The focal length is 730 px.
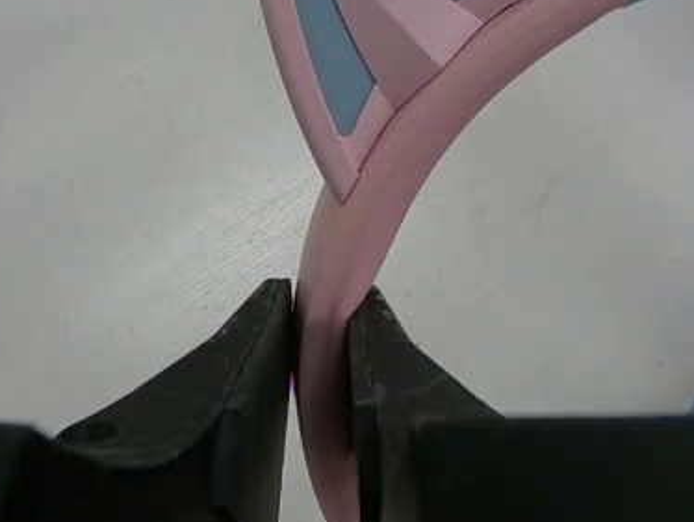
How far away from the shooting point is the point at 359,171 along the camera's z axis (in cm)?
12.4

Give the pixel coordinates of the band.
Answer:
(403, 160)

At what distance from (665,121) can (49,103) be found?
50.6 centimetres

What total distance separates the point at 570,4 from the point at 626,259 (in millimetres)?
512

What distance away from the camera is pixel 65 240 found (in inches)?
19.18

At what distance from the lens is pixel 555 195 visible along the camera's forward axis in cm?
58.4

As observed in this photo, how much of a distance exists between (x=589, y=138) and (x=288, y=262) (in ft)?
0.925

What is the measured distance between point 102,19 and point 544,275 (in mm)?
387

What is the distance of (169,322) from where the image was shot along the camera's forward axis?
1.609 feet

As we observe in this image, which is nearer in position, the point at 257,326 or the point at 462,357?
the point at 257,326

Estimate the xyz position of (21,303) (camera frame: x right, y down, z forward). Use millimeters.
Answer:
(-210, 27, 472)

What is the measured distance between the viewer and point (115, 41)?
0.529m

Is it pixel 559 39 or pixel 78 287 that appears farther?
pixel 78 287

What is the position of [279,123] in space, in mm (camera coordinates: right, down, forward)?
(-51, -104, 543)

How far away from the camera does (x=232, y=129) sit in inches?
20.99

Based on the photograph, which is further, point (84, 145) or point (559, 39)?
point (84, 145)

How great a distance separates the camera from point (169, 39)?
0.539 metres

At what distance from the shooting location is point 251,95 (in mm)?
543
